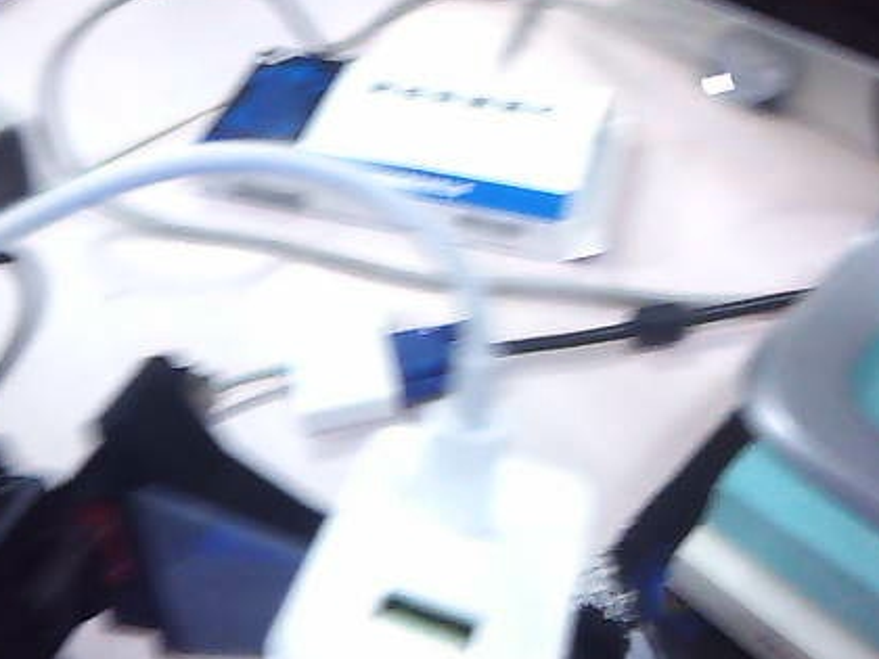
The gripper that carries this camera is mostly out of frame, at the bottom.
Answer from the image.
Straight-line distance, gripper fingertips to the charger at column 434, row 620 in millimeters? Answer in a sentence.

That's about 28 millimetres.

